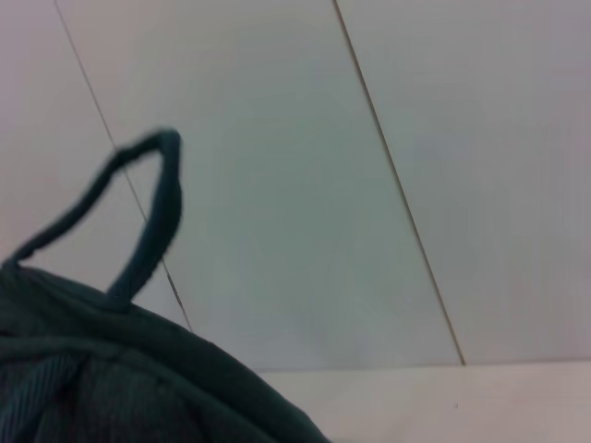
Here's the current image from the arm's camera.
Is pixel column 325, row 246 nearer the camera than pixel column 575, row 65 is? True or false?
false
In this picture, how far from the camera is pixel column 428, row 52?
442 millimeters
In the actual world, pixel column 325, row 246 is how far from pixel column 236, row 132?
147 millimeters
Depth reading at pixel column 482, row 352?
500 millimeters
